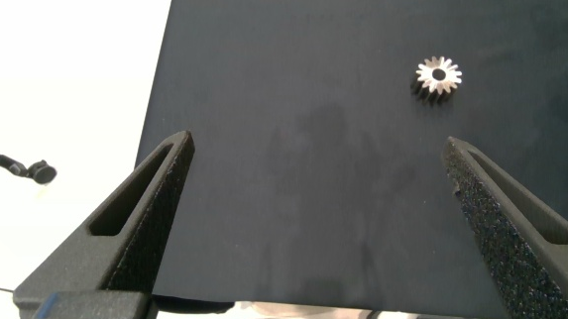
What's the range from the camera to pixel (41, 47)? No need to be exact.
20 inches.
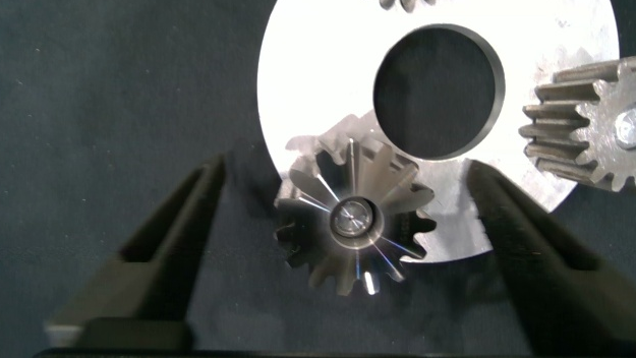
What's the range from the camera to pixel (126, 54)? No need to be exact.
5 inches.
